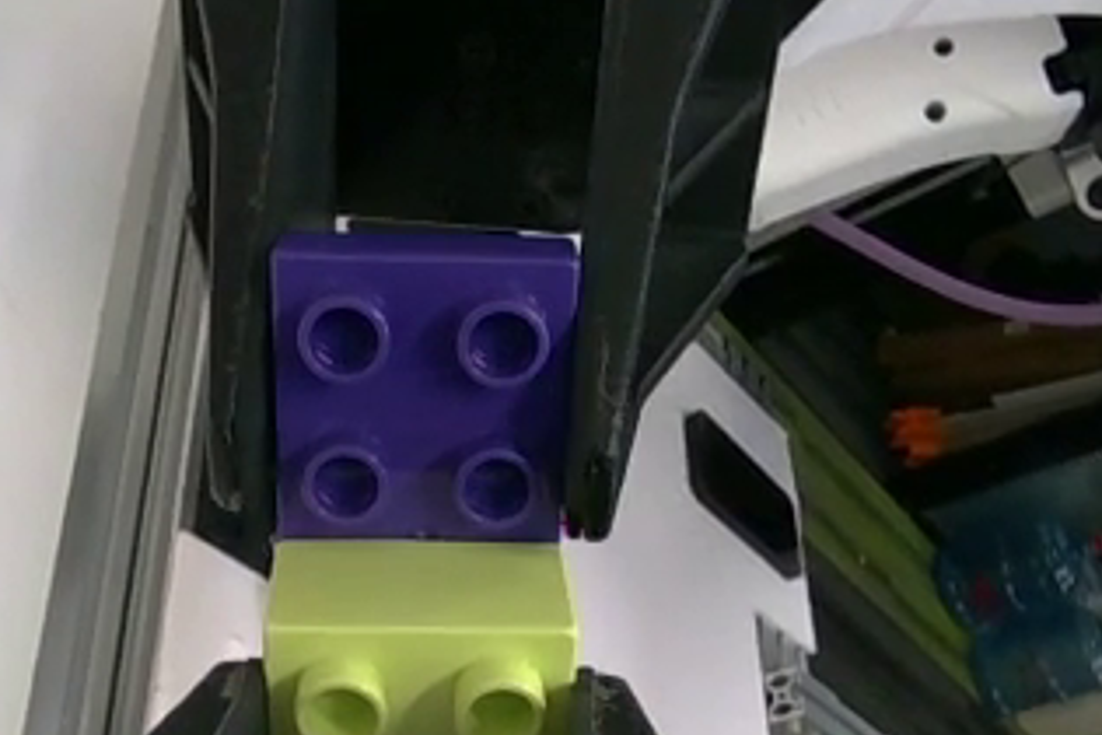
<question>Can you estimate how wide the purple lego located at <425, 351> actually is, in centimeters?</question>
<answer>3.1 centimeters</answer>
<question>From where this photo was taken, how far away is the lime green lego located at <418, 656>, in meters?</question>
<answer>0.138 meters</answer>
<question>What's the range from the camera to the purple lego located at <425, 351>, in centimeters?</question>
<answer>14.6 centimeters</answer>
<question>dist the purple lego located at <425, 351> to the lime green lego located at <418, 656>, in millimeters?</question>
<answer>33 millimeters</answer>
